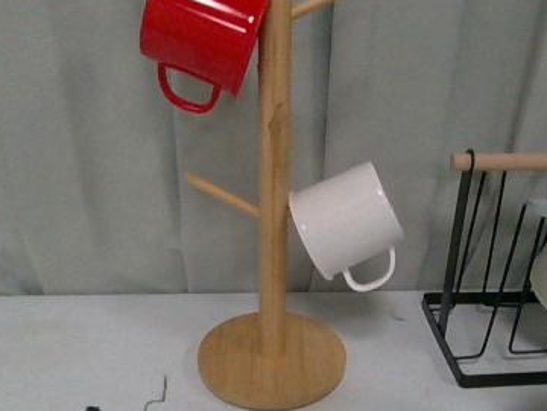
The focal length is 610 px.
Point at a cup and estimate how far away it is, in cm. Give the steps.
Position in the image: (344, 218)
Endpoints: (306, 252), (394, 213)
Apparent size = √((394 − 306)² + (252 − 213)²) = 96 px
Actual size ≈ 6.6 cm
Distance = focal length × actual size / apparent size = 610 × 6.6 / 96 = 41.9 cm
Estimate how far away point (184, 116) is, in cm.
48.4
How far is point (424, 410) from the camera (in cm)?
47.6
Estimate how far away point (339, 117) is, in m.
0.492
